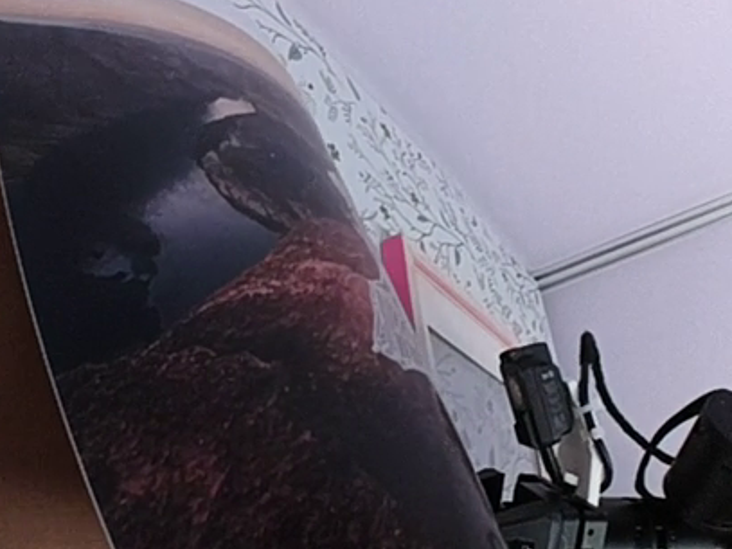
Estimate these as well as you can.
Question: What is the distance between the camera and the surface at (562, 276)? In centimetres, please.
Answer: 102.7 centimetres

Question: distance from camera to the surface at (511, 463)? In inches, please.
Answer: 22.7 inches

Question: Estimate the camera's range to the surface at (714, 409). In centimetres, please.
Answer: 28.1 centimetres

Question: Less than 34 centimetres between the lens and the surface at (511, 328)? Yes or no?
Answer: no

